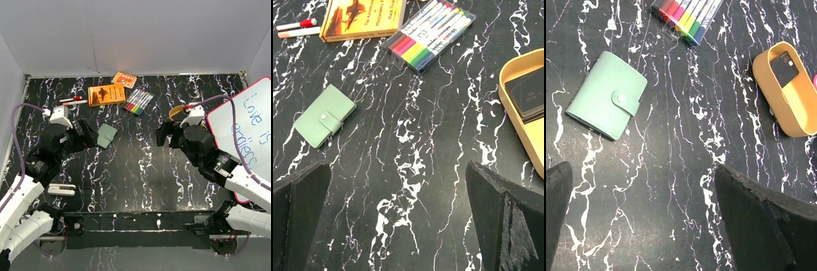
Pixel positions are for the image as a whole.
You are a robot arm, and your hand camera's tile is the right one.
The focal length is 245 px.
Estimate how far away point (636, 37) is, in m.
0.383
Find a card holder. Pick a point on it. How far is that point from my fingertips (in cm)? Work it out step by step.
Where the fingertips would meet: pixel (642, 167), depth ≈ 14.9 cm
Card holder: pixel (607, 94), depth ≈ 32.9 cm
Ahead = object depth - fingertip depth = 32.9 - 14.9 = 18.0 cm
Right of the fingertips ≈ -5.0 cm
Down from the fingertips ≈ -7.6 cm
Total distance = sqrt(ahead^2 + right^2 + down^2) = sqrt(18.0^2 + (-5.0)^2 + (-7.6)^2) = 20.2 cm
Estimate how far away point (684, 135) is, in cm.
39.1
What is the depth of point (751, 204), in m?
0.096
